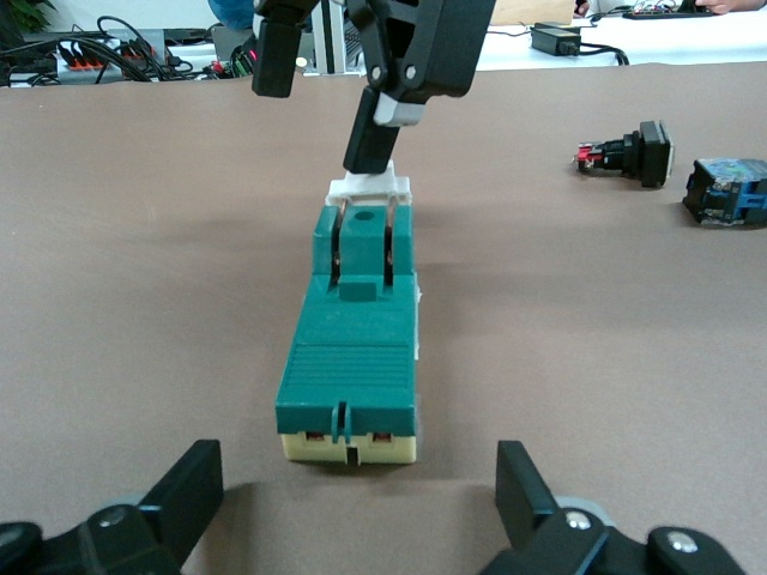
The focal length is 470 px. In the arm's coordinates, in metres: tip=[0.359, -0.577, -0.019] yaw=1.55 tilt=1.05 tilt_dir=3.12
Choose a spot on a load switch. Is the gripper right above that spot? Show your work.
Load switch: at (351, 347)
Going straight down, the gripper lands at: (358, 468)
Offset right in the picture ~ 0.000 m
Offset up in the picture ~ 0.020 m
Picture right, in the arm's axes = (cos(yaw), sin(yaw)) = (cos(1.55), sin(1.55)) = (0.021, 1.000)
Picture up, in the arm's axes = (-sin(yaw), cos(yaw)) = (-1.000, 0.021)
Move = offset right * picture right + offset up * picture up = 0.000 * (0.021, 1.000) + 0.020 * (-1.000, 0.021) = (-0.020, 0.000) m
Target = tip + move = (0.359, -0.577) + (-0.020, 0.000) = (0.339, -0.577) m
Distance to move = sqrt((-0.020)**2 + 0.000**2) = 0.02000 m
Lined up (within 0.02 m)? 0.02000 >= 0.02, so no
